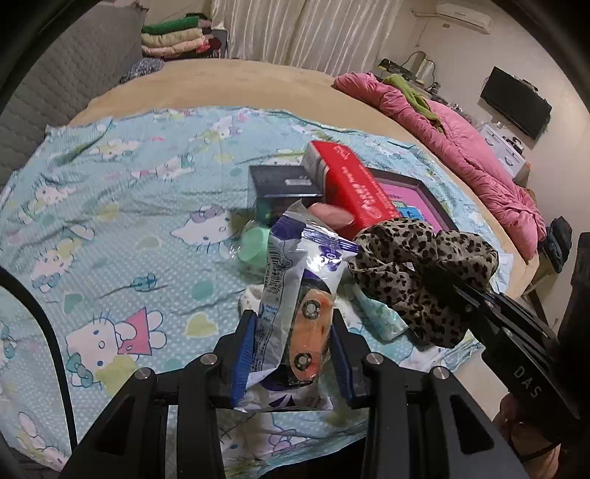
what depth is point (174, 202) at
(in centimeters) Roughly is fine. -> About 26 cm from the camera.
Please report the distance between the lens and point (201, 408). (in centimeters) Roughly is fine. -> Close to 5 cm.
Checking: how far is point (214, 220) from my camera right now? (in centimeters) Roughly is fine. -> It's 27 cm away.
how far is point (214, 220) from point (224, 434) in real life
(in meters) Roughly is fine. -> Just about 0.24 m.
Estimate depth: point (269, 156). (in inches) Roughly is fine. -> It's about 15 in away.
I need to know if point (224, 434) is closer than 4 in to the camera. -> nope
